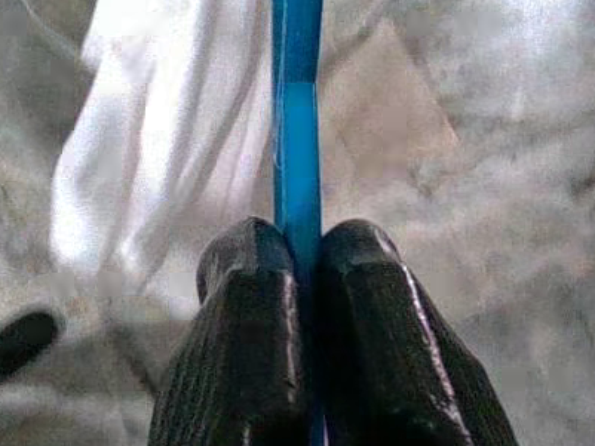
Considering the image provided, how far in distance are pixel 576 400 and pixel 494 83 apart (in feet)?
1.820

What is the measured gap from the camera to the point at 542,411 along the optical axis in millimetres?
849

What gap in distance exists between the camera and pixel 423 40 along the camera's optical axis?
112.1cm

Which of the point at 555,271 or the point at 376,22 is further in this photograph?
the point at 376,22

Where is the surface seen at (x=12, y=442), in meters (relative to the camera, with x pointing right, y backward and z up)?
(-0.370, -0.747, -0.286)

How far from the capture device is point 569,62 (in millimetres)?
1134

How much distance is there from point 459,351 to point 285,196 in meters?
0.037

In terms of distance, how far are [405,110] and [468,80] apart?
137mm

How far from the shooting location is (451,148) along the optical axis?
3.378 feet

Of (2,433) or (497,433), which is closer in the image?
(497,433)

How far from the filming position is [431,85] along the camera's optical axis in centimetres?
108.1

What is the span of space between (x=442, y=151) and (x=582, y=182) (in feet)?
0.778

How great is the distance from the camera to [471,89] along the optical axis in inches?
42.72

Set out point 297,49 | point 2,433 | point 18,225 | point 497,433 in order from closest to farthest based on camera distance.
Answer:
point 497,433, point 297,49, point 2,433, point 18,225

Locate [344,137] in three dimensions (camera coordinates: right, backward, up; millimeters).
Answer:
(78, -1016, 142)

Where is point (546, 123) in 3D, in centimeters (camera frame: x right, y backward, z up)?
(43.1, -107.1, 17.1)

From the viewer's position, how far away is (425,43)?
111.9 cm

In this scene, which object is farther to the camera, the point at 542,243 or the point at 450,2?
the point at 450,2

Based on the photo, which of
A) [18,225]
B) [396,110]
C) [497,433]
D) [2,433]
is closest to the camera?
[497,433]

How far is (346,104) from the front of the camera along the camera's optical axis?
1043 millimetres

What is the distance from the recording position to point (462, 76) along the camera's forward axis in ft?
3.594

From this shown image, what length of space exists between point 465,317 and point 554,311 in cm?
14.0

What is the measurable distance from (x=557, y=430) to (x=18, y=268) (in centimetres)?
80.0
